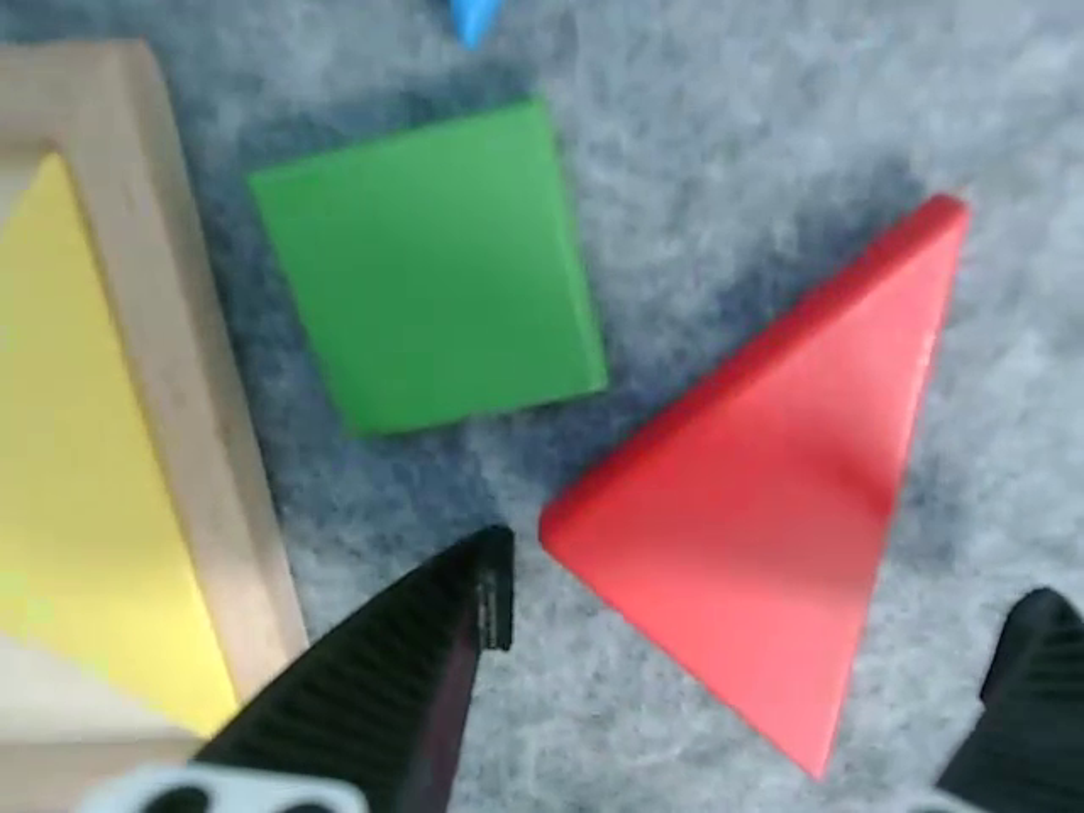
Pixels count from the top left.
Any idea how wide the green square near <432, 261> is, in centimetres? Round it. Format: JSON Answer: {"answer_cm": 3}
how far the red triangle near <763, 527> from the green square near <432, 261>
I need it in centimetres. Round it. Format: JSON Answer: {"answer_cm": 6}
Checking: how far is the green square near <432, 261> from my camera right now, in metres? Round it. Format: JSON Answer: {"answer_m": 0.09}
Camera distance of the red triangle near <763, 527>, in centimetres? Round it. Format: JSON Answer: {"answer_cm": 11}
